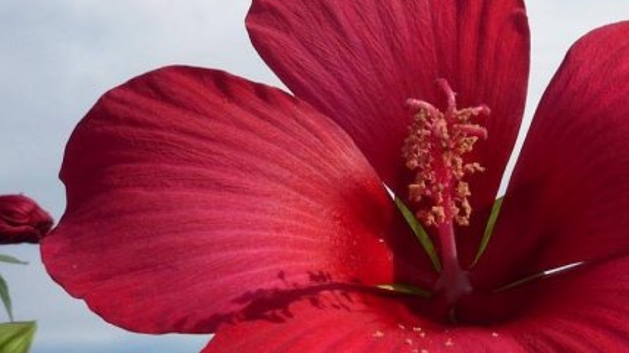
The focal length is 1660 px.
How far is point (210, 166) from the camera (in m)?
0.359
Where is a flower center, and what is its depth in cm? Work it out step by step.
Position in the image: (443, 176)
Opposite edges: (440, 79), (449, 302)
Size in the image = √((449 − 440)² + (302 − 79)²) = 223 px
Physical size ≈ 5.4 cm
Depth = focal length × physical size / size in the image = 1660 × 5.4 / 223 = 40.2 cm
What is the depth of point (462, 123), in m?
0.393
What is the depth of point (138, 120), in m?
0.355
